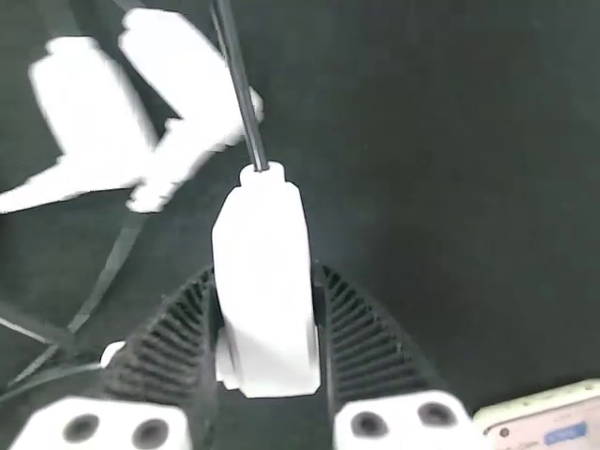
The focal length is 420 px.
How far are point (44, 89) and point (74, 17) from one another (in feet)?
0.11

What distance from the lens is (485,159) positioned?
0.20m

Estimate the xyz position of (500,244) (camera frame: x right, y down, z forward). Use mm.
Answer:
(97, 12, 203)

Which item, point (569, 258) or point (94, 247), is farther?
point (569, 258)

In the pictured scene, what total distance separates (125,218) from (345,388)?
0.13 metres

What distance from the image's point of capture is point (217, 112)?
0.554ft

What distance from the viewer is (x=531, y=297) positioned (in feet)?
0.68

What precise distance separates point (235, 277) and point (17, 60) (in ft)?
0.45

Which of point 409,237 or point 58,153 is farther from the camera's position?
point 409,237

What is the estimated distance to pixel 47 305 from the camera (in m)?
0.18

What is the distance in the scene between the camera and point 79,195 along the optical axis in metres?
0.18

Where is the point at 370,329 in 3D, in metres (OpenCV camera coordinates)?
(0.018, 0.026, 0.101)

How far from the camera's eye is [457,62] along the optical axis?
0.19 m

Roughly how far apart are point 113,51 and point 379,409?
16.7 cm

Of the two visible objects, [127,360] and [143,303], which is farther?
[143,303]

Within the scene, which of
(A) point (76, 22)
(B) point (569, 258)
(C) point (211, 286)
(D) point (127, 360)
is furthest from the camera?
(B) point (569, 258)

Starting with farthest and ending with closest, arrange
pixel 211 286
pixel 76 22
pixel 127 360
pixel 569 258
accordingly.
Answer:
pixel 569 258, pixel 76 22, pixel 211 286, pixel 127 360

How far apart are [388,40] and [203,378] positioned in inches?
6.30

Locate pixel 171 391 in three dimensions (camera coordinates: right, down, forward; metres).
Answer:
(-0.024, 0.034, 0.084)

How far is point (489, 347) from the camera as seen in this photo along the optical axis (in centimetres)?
20.8

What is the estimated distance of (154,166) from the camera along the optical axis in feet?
0.56

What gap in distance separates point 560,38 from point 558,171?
0.199ft

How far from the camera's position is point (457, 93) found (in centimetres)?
19.3
